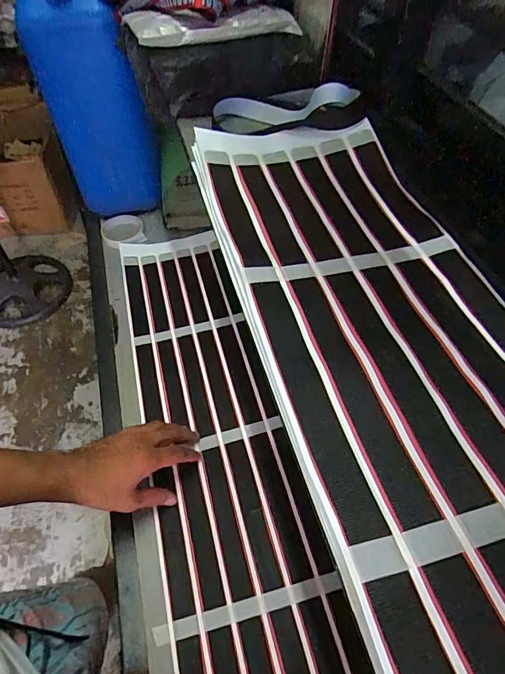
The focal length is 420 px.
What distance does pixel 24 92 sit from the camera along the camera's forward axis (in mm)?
1991

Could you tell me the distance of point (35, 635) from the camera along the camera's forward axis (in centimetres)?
47.9

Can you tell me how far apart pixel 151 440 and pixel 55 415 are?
1.184 meters

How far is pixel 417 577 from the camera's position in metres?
0.232

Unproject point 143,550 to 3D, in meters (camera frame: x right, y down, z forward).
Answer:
(-0.135, 0.265, 0.527)

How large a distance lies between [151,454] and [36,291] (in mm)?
1608

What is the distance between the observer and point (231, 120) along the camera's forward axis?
0.605 m

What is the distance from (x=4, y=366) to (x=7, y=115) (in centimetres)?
125.9

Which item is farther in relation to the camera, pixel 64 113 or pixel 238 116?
pixel 64 113

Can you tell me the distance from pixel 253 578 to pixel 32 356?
4.910 ft

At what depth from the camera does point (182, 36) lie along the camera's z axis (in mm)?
520

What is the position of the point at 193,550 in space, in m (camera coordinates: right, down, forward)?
(-0.073, 0.266, 0.528)

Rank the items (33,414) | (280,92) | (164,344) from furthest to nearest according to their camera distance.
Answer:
(33,414), (164,344), (280,92)

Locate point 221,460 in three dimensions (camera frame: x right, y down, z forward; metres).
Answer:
(-0.044, 0.175, 0.604)

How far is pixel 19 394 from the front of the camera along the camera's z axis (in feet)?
5.214

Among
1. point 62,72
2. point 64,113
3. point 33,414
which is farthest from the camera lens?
point 33,414

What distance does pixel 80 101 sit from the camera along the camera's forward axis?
857mm

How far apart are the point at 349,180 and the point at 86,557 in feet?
4.148

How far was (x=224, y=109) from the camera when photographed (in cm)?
58.7

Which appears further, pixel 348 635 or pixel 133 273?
pixel 133 273

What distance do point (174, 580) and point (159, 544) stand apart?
0.150 feet

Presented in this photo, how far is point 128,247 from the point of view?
850 mm
